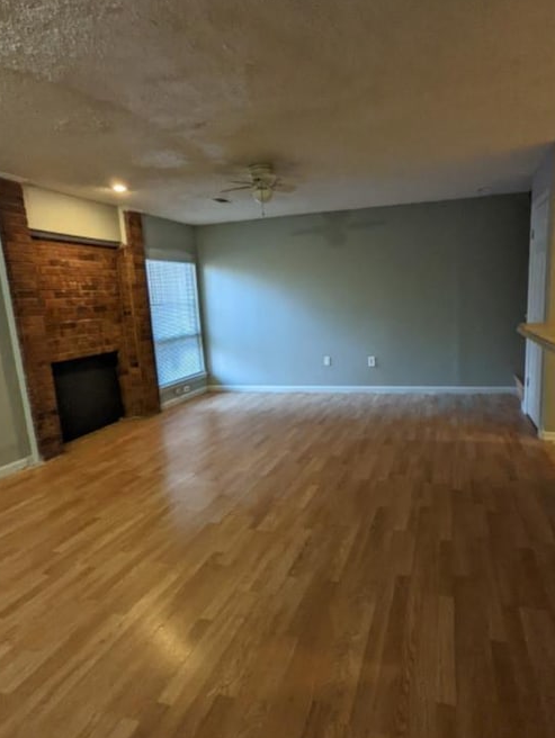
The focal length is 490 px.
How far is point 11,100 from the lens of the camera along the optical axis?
8.67 ft

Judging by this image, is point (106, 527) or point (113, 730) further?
point (106, 527)

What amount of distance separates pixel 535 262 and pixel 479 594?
359 cm

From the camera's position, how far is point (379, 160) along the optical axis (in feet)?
13.4

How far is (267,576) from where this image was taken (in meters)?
2.33

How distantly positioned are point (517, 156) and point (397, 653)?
4.01 metres

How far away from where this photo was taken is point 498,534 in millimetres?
2560

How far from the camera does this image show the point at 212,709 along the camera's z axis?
61.1 inches

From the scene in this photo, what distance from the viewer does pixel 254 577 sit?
7.64 ft

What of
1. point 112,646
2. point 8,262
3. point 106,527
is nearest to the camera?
point 112,646

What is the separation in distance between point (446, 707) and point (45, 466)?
3.82 meters

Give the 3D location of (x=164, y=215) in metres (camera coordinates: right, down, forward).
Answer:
(-1.38, -1.88, 6.22)

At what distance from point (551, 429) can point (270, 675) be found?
11.1ft

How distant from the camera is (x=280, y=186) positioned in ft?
16.1

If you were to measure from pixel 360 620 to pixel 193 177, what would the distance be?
3802mm

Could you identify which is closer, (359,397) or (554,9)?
(554,9)

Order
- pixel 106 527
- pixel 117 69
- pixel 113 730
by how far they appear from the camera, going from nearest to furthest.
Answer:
pixel 113 730 < pixel 117 69 < pixel 106 527

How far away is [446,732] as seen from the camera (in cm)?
139

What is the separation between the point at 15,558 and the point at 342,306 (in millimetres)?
4883

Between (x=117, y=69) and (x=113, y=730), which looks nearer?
(x=113, y=730)

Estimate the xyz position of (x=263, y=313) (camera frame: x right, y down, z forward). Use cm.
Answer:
(-18, -77, 695)

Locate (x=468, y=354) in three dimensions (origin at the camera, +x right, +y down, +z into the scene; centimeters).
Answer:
(241, -16, 606)

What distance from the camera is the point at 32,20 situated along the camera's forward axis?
1928mm
